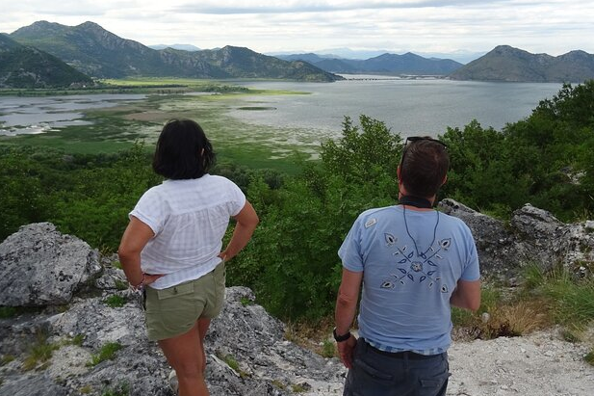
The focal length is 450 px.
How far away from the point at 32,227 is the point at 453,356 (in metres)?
6.39

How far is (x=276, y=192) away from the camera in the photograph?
49.6ft

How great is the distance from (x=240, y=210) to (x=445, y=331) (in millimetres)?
1694

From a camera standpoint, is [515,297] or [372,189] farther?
[372,189]

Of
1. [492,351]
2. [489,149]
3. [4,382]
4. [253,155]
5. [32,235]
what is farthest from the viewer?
[253,155]

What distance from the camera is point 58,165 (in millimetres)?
54308

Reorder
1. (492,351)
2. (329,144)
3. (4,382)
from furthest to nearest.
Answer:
(329,144)
(492,351)
(4,382)

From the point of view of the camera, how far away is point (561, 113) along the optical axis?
43837 mm

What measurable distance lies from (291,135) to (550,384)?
7329 centimetres

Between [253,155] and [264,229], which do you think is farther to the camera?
[253,155]

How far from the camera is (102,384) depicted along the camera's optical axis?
13.7ft

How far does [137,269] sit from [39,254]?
178 inches

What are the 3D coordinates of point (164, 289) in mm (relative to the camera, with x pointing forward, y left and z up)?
(3100, 910, -628)

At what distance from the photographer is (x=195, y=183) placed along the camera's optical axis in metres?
3.11

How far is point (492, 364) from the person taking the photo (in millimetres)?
5429

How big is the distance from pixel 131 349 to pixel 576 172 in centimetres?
2217

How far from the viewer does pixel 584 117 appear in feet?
135

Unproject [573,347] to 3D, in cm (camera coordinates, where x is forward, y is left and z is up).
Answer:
(554, -348, -188)

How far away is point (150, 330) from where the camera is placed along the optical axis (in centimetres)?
314

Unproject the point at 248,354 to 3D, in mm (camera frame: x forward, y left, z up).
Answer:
(5494, 587, -1908)

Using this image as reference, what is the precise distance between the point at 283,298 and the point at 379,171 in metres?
6.84

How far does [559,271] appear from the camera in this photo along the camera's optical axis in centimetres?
767

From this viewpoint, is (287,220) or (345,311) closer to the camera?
(345,311)
